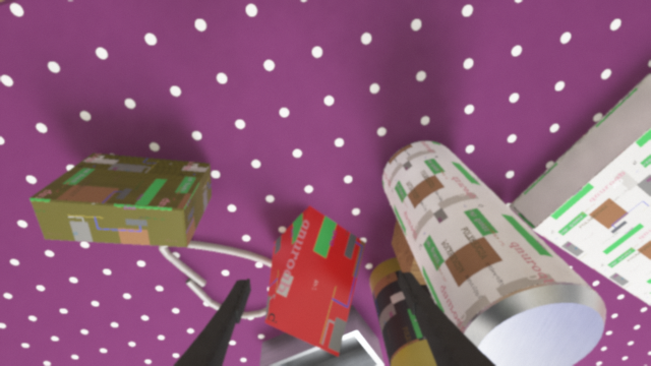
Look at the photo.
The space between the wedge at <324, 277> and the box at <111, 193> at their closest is 6.0cm.
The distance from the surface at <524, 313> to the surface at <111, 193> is 19.4cm.
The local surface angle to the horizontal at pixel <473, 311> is 88 deg.
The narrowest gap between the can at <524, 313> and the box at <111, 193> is 11.9cm.
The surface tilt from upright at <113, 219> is 90 deg.
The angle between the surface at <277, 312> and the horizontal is 59 deg.
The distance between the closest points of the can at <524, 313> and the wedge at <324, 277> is 4.4cm.
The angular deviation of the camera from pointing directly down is 29 deg.
